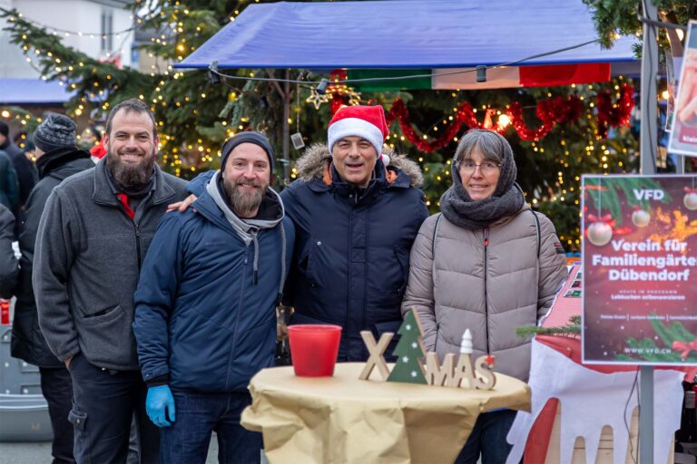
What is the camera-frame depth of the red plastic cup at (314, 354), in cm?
323.2
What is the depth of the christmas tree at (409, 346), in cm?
317.2
